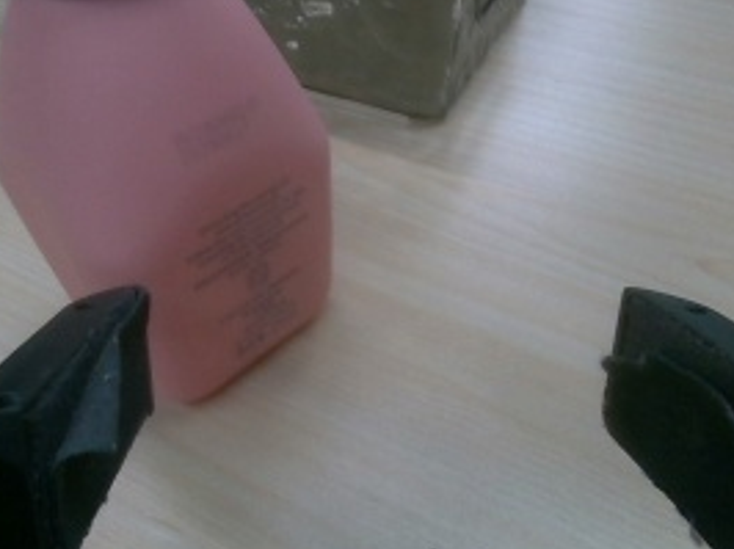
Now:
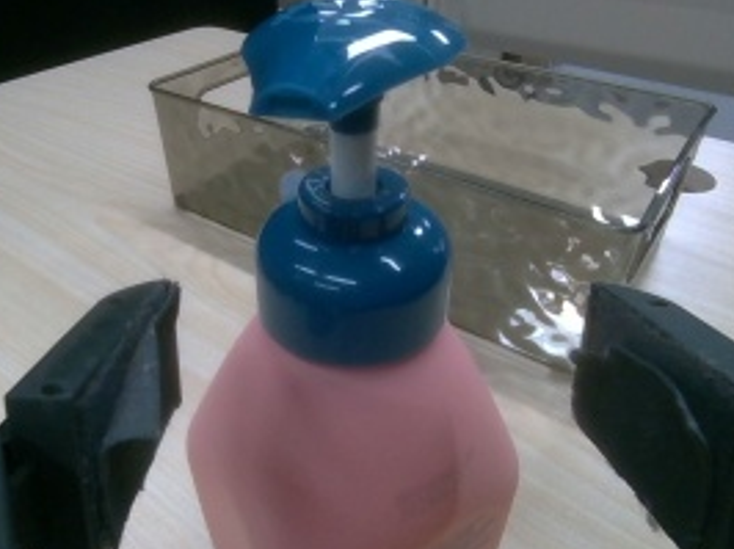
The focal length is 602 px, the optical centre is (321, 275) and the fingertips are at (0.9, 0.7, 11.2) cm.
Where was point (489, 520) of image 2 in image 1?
[300, 188]
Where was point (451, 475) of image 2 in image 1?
[235, 122]
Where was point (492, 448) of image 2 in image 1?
[284, 105]
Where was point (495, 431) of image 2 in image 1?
[286, 90]
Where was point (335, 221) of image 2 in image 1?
out of view
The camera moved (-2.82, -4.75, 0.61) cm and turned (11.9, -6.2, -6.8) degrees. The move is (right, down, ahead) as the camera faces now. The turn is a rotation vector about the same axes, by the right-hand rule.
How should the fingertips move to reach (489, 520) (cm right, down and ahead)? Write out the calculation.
In image 1: (300, 188)
Lens distortion: small
With the camera's turn undone = (300, 188) rotated by (-11.9, 6.2, 6.8) degrees = (368, 315)
Parallax in y = 315 - 520 = -205 px
Pixels from centre = 315 - 275 = 40 px
Depth = (focal length * move down - pixels from centre * move ahead) / parallax = (602 * (-4.75) - 40 * 0.61) / (-205) = (-2859.5 - 24.4) / (-205) = -2883.9 / (-205) = 14.1 cm
Right of the camera = (x - centre x) * depth / focal length = (489 - 321) * 14.1 / 602 = 3.9 cm
Down from the camera = (y - centre y) * depth / focal length = (520 - 275) * 14.1 / 602 = 5.7 cm
From the fingertips = (right, down, depth) - fingertips = (3.9, 5.7, 14.1) - (0.9, 0.7, 11.2) = (3.0, 5.0, 2.9) cm
Would closing now pinch that exact spot? no
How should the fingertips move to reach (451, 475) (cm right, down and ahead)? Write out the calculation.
In image 1: (235, 122)
Lens distortion: small
With the camera's turn undone = (235, 122) rotated by (-11.9, 6.2, 6.8) degrees = (313, 246)
Parallax in y = 246 - 475 = -229 px
Pixels from centre = 246 - 275 = -29 px
Depth = (focal length * move down - pixels from centre * move ahead) / parallax = (602 * (-4.75) - (-29) * 0.61) / (-229) = (-2859.5 - (-17.69)) / (-229) = -2841.81 / (-229) = 12.4 cm
Right of the camera = (x - centre x) * depth / focal length = (451 - 321) * 12.4 / 602 = 2.7 cm
Down from the camera = (y - centre y) * depth / focal length = (475 - 275) * 12.4 / 602 = 4.1 cm
From the fingertips = (right, down, depth) - fingertips = (2.7, 4.1, 12.4) - (0.9, 0.7, 11.2) = (1.8, 3.4, 1.2) cm
Would closing now pinch that exact spot? no
